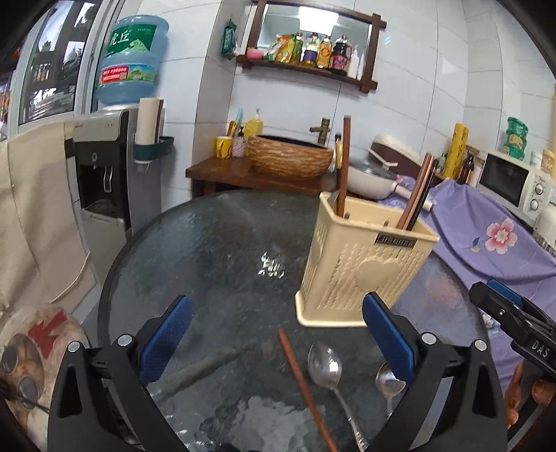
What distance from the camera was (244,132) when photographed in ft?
3.46

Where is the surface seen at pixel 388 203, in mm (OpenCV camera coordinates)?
(463, -125, 803)

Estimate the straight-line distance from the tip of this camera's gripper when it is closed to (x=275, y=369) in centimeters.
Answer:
13.5

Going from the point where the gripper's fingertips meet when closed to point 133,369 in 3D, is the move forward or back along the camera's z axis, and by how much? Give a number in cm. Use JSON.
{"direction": "back", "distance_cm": 8.3}

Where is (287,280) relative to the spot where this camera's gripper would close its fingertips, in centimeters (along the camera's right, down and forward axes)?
(1.7, 4.0, 20.6)

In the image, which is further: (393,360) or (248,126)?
(248,126)

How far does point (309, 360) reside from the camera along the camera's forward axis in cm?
20.3

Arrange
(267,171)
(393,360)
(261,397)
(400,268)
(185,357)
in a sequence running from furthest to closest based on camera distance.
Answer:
1. (267,171)
2. (400,268)
3. (185,357)
4. (261,397)
5. (393,360)

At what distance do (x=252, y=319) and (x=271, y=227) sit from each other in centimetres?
25.3

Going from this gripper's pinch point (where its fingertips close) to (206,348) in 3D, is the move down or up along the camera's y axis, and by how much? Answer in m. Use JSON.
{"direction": "down", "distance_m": 0.096}

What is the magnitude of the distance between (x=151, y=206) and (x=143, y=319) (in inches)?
30.95

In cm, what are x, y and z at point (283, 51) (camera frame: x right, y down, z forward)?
(2.9, -93.9, 80.0)

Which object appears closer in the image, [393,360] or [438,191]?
[393,360]

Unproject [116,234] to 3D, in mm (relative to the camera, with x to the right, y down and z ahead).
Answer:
(-658, 1, 692)

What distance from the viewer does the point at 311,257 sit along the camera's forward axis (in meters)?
0.26

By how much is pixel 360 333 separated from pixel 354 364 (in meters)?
0.05

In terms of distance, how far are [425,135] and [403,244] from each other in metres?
1.29

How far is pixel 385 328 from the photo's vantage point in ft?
0.26

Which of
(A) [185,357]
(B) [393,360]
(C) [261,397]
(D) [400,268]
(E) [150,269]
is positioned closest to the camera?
(B) [393,360]

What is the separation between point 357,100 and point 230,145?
0.75 m

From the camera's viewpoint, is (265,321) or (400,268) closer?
(400,268)

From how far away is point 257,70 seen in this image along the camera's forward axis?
0.93m

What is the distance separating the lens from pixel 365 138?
1067 mm

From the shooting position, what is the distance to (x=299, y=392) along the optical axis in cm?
17.9

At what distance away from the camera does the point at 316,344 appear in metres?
0.22

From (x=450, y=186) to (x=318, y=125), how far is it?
0.81 metres

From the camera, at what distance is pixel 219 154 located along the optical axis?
1.01 metres
